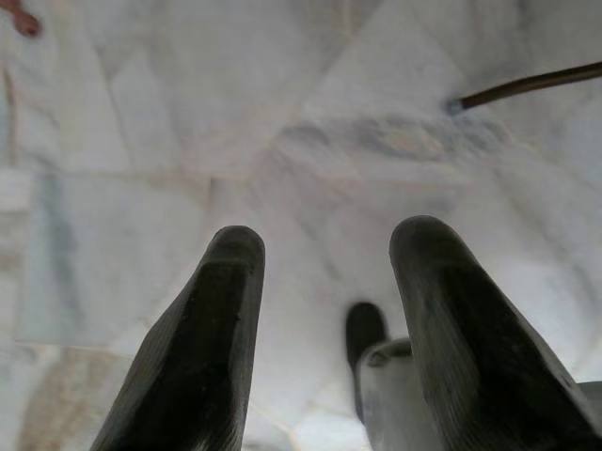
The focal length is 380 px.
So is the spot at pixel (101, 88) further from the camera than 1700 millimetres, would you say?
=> no
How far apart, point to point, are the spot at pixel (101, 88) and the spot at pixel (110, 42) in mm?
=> ~112 millimetres
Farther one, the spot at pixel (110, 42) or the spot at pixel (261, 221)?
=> the spot at pixel (110, 42)
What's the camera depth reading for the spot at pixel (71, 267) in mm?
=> ~681 millimetres
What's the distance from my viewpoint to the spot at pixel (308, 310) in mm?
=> ~641 millimetres
